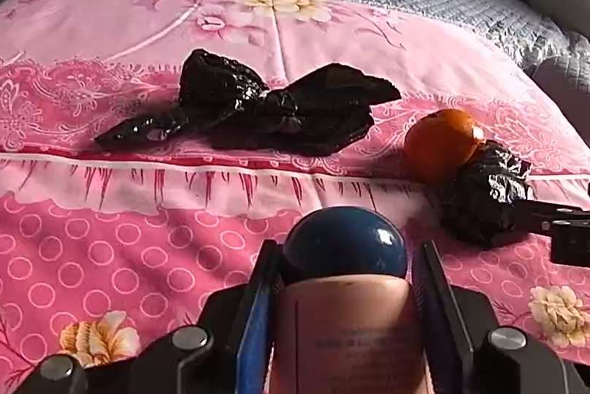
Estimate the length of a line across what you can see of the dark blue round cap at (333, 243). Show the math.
True span ≈ 3.1 cm
Endpoints: (282, 245), (404, 241)
Span in pixels = √((404 − 282)² + (245 − 241)²) = 122 px
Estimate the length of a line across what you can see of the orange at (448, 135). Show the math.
True span ≈ 6.4 cm
Endpoints: (410, 172), (471, 114)
Span in pixels = √((471 − 410)² + (172 − 114)²) = 84 px
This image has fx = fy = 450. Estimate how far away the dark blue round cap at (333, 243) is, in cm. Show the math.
Depth = focal length × true span / span in pixels = 450 × 3.1 / 122 = 11.4 cm
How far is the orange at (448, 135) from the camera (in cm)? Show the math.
Depth = focal length × true span / span in pixels = 450 × 6.4 / 84 = 34.3 cm
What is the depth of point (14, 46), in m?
0.34
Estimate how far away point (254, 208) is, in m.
0.27
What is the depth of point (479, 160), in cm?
32.8
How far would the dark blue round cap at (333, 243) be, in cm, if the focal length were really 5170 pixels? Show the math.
Depth = focal length × true span / span in pixels = 5170 × 3.1 / 122 = 131.4 cm
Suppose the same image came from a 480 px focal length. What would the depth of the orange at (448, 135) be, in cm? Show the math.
Depth = focal length × true span / span in pixels = 480 × 6.4 / 84 = 36.6 cm
